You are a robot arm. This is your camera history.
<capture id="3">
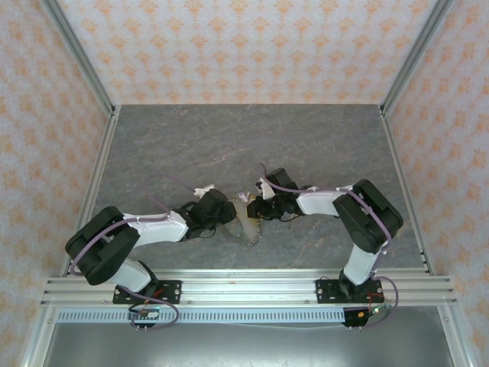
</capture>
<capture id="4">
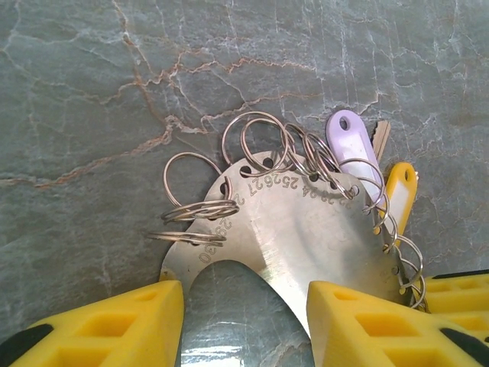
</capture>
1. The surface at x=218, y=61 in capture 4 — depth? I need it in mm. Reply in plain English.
Roughly 107 mm from the viewpoint.
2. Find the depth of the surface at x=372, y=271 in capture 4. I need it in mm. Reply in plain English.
Roughly 126 mm from the viewpoint.
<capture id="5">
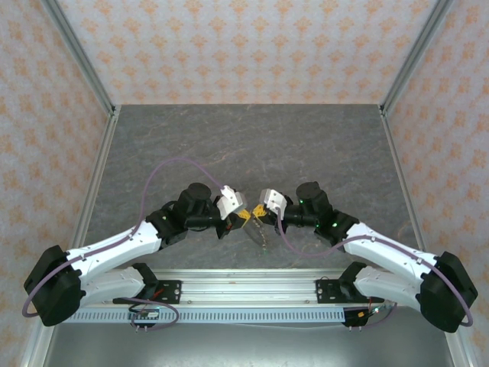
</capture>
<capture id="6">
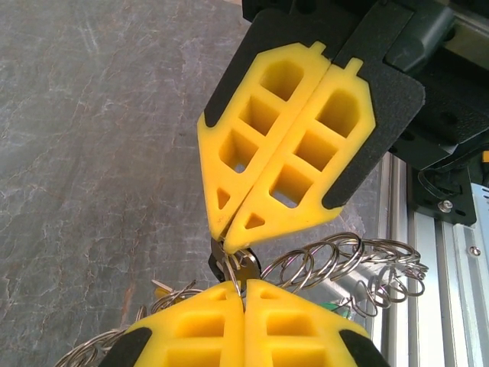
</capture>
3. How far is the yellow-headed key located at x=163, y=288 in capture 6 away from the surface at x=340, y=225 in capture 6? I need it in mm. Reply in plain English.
179 mm or so.
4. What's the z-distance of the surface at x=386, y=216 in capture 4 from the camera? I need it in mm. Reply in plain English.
About 134 mm from the camera.
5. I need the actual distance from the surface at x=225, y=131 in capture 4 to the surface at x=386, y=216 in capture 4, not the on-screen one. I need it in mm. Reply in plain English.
Somewhere around 83 mm.
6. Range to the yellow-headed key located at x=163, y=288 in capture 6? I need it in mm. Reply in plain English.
I'd estimate 241 mm.
